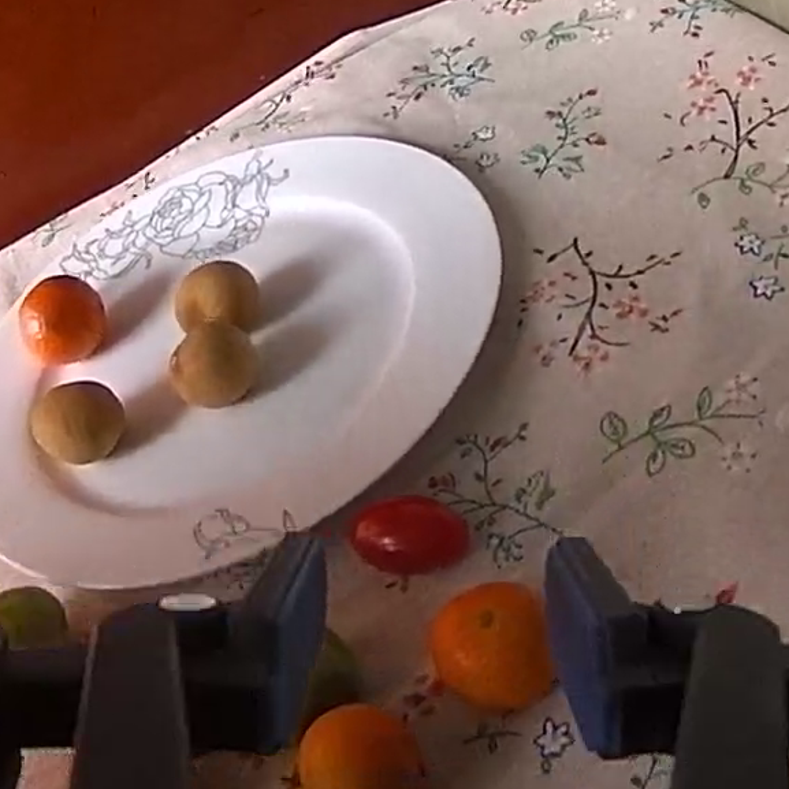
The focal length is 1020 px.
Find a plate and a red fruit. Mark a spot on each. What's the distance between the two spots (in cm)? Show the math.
Plate: pixel (387, 276), depth ≈ 34.1 cm
Red fruit: pixel (410, 536), depth ≈ 25.1 cm
Gap across the image ≈ 6.9 cm
Depth gap = 34.1 - 25.1 = 9.0 cm
Distance = √(gap across the image² + depth gap²) = √(6.9² + 9.0²) = 11.3 cm
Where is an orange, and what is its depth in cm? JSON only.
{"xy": [492, 646], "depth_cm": 21.2}
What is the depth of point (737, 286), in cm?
28.8
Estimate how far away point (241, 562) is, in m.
0.278
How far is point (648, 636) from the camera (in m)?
0.097
